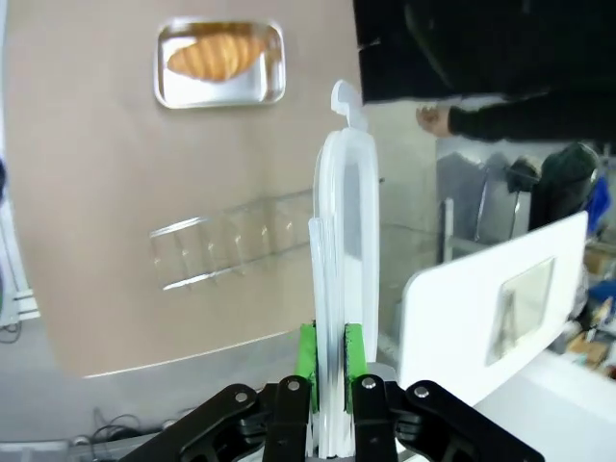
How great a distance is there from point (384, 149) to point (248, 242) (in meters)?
1.306

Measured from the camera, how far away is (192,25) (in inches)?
16.34

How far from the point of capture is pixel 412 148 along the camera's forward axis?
1755 millimetres

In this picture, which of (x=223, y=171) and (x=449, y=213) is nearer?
(x=223, y=171)

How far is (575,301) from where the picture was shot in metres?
1.327

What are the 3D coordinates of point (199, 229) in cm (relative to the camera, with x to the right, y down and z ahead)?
(-16.7, -1.7, 51.8)

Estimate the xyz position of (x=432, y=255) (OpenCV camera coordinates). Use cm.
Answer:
(73.9, 9.0, 198.5)

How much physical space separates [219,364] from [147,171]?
1.262 metres

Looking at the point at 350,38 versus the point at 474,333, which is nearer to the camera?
the point at 350,38

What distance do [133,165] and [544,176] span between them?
200.9cm

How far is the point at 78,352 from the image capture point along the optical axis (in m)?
0.463

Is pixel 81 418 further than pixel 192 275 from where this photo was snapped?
Yes

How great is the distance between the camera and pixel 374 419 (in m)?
0.086

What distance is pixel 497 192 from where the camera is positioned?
2.163m

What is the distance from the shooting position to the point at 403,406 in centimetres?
9.3

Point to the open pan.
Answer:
[266,85]

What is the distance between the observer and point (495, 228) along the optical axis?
2.229 metres

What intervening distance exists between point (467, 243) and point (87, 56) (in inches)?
81.39
